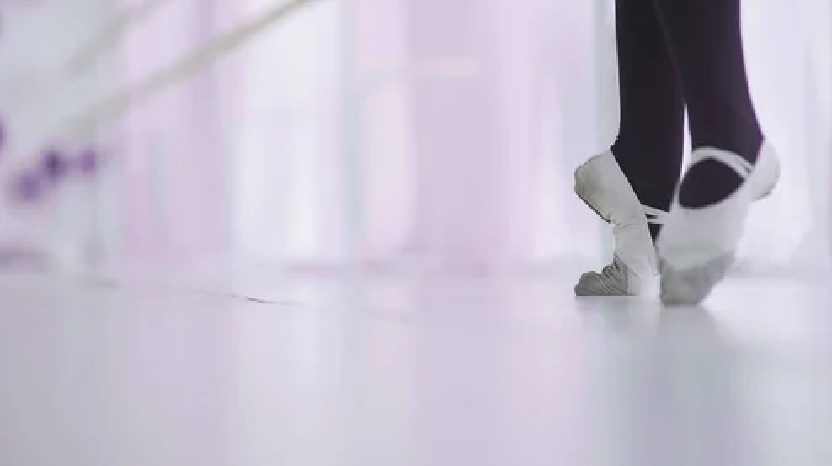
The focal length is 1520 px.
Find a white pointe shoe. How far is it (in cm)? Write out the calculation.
Position in the image: (709, 229)
Edge pixels: (664, 303), (763, 143)
Apparent size = sqrt((763 - 664)^2 + (303 - 143)^2) = 188 px
Physical size: about 20.0 cm
Depth = focal length * physical size / apparent size = 1520 * 20.0 / 188 = 161.7 cm
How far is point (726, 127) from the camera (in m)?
1.61
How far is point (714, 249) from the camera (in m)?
1.61
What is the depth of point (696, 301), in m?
1.71
